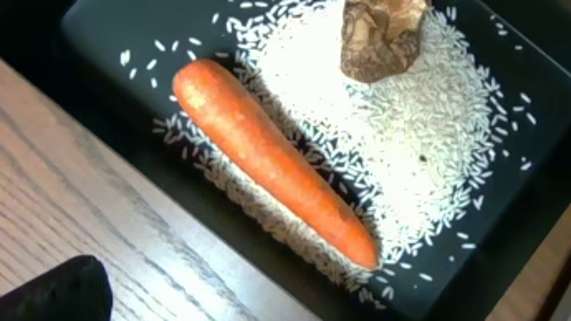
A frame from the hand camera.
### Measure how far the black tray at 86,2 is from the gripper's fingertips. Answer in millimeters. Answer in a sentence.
Right now, the black tray at 86,2 is 252 millimeters from the gripper tips.

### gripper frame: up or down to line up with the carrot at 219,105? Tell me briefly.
Shift down.

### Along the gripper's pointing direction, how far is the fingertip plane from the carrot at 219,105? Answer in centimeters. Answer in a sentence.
The forward offset of the carrot at 219,105 from the gripper's fingertips along the tool axis is 15.4 centimeters.

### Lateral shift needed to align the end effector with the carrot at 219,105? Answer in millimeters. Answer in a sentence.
The TCP must translate sideways to align with the carrot at 219,105, by 68 millimeters to the left.

